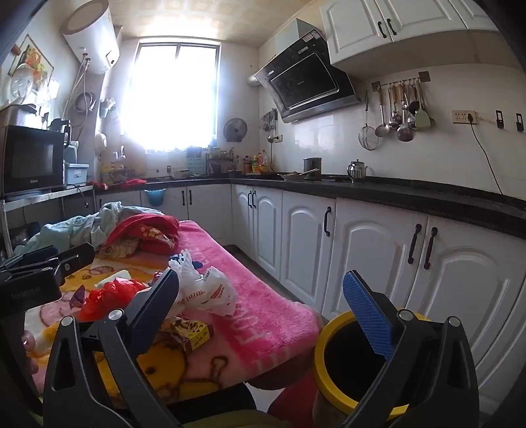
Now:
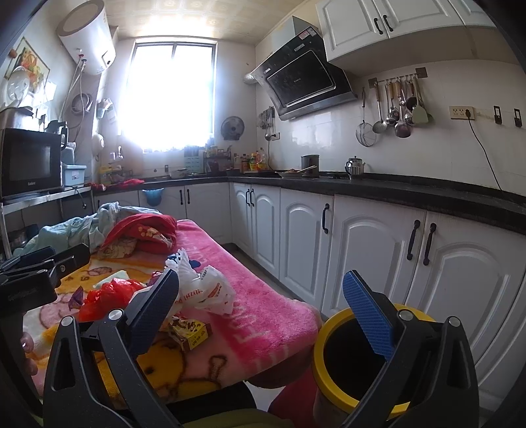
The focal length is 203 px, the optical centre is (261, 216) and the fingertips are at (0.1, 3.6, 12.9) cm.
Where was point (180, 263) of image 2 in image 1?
[184, 264]
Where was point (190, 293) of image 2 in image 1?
[193, 294]
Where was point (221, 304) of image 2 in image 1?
[223, 305]
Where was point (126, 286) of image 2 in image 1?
[129, 286]
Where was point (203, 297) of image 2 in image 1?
[206, 298]
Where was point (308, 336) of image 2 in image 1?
[309, 339]
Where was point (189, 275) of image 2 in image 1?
[192, 275]
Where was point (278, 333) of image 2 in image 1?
[280, 335]
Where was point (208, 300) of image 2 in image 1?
[211, 301]
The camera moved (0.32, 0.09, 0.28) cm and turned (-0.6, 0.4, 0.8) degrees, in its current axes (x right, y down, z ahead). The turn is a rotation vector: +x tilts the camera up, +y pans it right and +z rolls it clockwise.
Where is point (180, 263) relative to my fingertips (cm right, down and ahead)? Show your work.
Same point in image 1: (184, 264)
Lens distortion: small
Without the rotation = (184, 264) rotated by (0.6, -0.4, -0.8) degrees = (183, 263)
Parallax in x = 183 − 180 = 3 px, too small to triangulate
Estimated depth ≈ 27.8 cm
Right of the camera ≈ -12.0 cm
Down from the camera ≈ 7.0 cm
Offset = (right, down, depth) − fingertips = (-12.0, 7.0, 27.8) − (0.1, 3.6, 12.9) = (-12.1, 3.4, 14.9) cm
If I closed now, would that point be between the fingertips? no
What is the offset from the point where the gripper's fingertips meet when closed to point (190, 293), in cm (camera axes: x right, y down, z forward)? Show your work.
Same point in image 1: (193, 294)
Lens distortion: small
Without the rotation = (193, 294) rotated by (0.6, -0.4, -0.8) degrees = (193, 293)
Parallax in x = 193 − 190 = 3 px, too small to triangulate
Estimated depth ≈ 26.0 cm
Right of the camera ≈ -10.1 cm
Down from the camera ≈ 10.9 cm
Offset = (right, down, depth) − fingertips = (-10.1, 10.9, 26.0) − (0.1, 3.6, 12.9) = (-10.2, 7.3, 13.1) cm
If I closed now, would that point be between the fingertips? no
